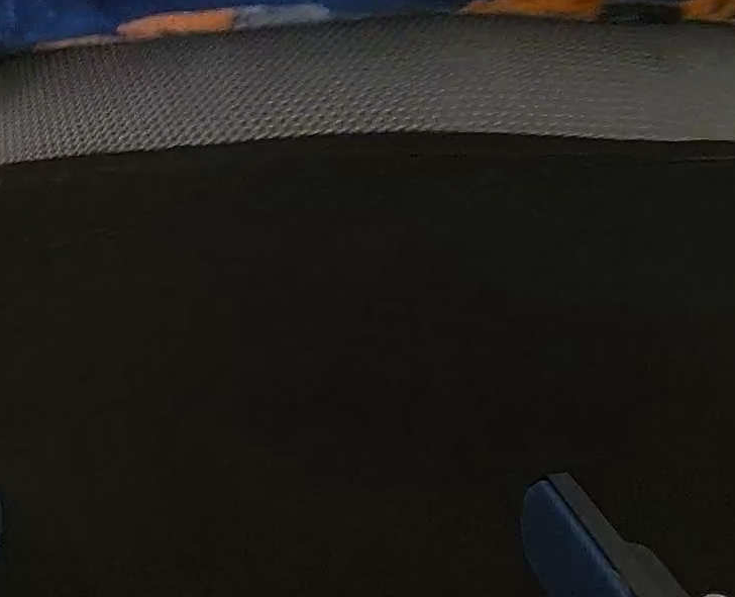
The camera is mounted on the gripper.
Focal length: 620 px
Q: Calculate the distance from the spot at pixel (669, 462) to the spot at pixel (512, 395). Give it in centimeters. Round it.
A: about 5 cm
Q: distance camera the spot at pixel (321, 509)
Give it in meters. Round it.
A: about 0.16 m
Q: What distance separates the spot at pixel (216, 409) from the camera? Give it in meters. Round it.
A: about 0.18 m
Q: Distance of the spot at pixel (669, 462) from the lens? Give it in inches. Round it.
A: about 6 in
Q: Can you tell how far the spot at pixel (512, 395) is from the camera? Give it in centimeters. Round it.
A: about 18 cm
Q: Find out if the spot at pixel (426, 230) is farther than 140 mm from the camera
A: yes
